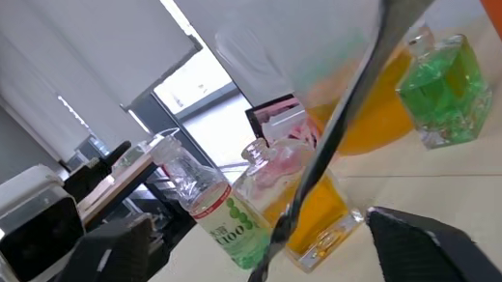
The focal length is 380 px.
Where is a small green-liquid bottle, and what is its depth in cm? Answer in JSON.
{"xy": [443, 91], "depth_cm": 39.6}
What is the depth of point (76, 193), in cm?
24.1
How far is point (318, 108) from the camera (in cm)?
54.5
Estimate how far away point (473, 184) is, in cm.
35.3
